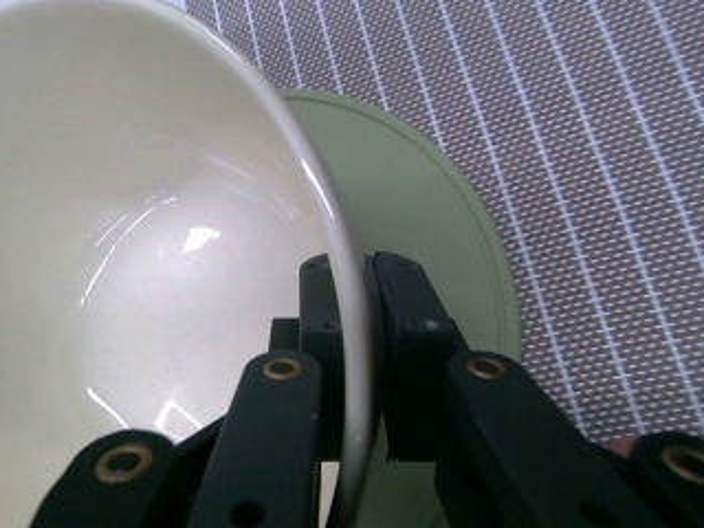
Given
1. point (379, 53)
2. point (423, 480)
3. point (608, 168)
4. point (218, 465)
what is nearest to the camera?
point (218, 465)

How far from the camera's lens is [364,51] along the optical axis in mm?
159

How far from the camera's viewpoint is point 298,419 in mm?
60

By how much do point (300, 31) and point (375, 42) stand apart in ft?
0.093

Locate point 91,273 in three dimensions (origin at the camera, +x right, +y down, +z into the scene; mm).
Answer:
(-94, 4, 165)

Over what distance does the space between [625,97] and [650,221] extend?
3.5 centimetres

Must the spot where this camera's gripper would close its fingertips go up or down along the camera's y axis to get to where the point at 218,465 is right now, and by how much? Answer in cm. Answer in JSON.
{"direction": "down", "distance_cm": 1.6}

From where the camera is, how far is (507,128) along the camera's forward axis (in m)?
0.143

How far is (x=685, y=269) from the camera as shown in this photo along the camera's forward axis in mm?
126

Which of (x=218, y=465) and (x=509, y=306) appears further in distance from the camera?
(x=509, y=306)

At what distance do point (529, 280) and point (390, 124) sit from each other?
61 millimetres

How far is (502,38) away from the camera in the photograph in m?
0.148

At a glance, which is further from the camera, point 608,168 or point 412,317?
point 608,168

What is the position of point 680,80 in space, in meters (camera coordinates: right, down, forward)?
(0.088, -0.049, 0.134)

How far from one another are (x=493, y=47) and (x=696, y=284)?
3.39 inches

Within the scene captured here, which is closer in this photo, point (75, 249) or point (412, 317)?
point (412, 317)

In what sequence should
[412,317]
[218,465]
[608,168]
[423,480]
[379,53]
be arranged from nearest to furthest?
1. [218,465]
2. [412,317]
3. [423,480]
4. [608,168]
5. [379,53]

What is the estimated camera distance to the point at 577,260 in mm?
132

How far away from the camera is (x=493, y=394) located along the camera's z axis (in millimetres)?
66

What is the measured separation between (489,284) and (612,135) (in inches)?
2.10

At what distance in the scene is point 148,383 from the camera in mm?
159

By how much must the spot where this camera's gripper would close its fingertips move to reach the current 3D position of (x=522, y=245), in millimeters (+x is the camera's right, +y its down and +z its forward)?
(46, -12, 24)

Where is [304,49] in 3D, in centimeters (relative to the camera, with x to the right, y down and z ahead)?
(-1.7, -7.5, 16.5)

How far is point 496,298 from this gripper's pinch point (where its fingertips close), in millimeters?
42

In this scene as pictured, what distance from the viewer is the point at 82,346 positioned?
0.165 meters

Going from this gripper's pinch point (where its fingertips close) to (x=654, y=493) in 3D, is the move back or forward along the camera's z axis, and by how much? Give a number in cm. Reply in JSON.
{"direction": "back", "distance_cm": 5.7}
